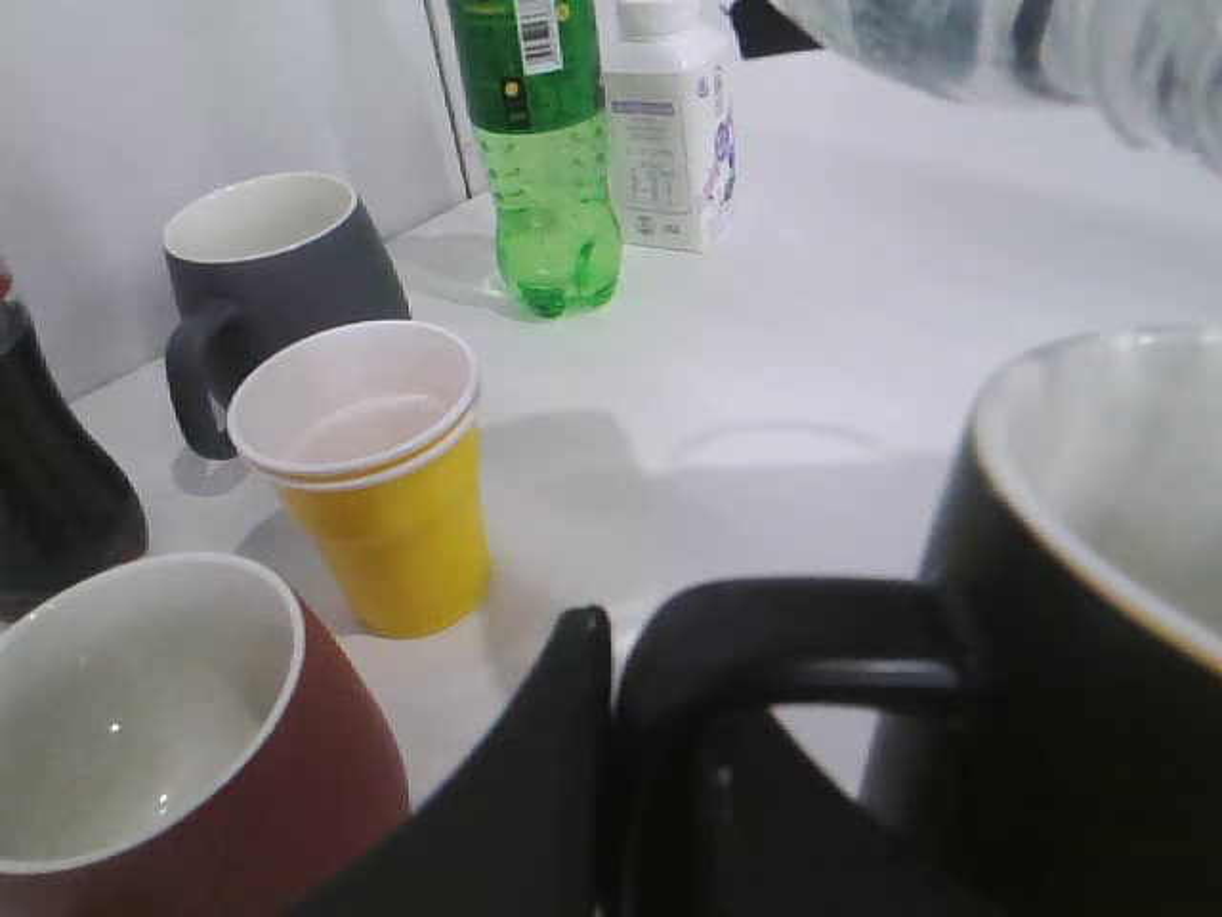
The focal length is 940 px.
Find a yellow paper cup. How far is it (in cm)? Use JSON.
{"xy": [373, 478], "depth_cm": 25.7}
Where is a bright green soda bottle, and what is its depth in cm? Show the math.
Location: (535, 153)
Endpoints: (484, 161), (606, 147)
Span in the image = sqrt((606 - 484)^2 + (161 - 147)^2) = 123 px
True span ≈ 5.8 cm
Distance from the camera = focal length * true span / span in the image = 940 * 5.8 / 123 = 44.3 cm
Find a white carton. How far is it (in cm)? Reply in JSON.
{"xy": [669, 125], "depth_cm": 49.3}
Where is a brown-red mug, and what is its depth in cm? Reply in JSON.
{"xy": [153, 765], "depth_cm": 24.6}
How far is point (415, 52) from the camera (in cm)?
55.3
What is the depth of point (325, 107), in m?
0.518
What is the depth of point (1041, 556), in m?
0.076
